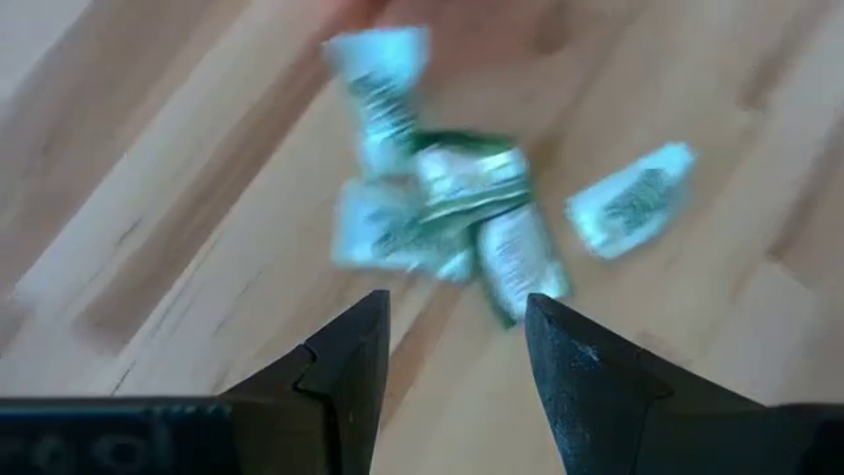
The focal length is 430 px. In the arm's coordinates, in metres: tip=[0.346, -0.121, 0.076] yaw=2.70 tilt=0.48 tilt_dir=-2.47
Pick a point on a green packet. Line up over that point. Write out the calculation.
Green packet: at (383, 242)
Where the gripper would land: (410, 299)
Error right in the picture ≈ -0.012 m
Error up in the picture ≈ 0.024 m
Picture right, in the arm's axes = (cos(yaw), sin(yaw)) = (cos(2.70), sin(2.70)) = (-0.904, 0.427)
Picture up, in the arm's axes = (-sin(yaw), cos(yaw)) = (-0.427, -0.904)
Move = error right × picture right + error up × picture up = -0.012 × (-0.904, 0.427) + 0.024 × (-0.427, -0.904) = (0.001, -0.027) m
Target = tip + move = (0.346, -0.121) + (0.001, -0.027) = (0.347, -0.148) m
Length of the move = √(0.001² + (-0.027)²) = 0.027 m
Lined up already (within 0.02 m)? 0.027 ≥ 0.02, so no
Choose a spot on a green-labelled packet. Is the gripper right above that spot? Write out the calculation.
Green-labelled packet: at (376, 57)
Where the gripper would land: (410, 299)
Error right in the picture ≈ -0.017 m
Error up in the picture ≈ 0.098 m
Picture right, in the arm's axes = (cos(yaw), sin(yaw)) = (cos(2.70), sin(2.70)) = (-0.904, 0.427)
Picture up, in the arm's axes = (-sin(yaw), cos(yaw)) = (-0.427, -0.904)
Move = error right × picture right + error up × picture up = -0.017 × (-0.904, 0.427) + 0.098 × (-0.427, -0.904) = (-0.026, -0.096) m
Target = tip + move = (0.346, -0.121) + (-0.026, -0.096) = (0.320, -0.217) m
Length of the move = √((-0.026)² + (-0.096)²) = 0.099 m
Lined up (within 0.02 m)? 0.099 ≥ 0.02, so no
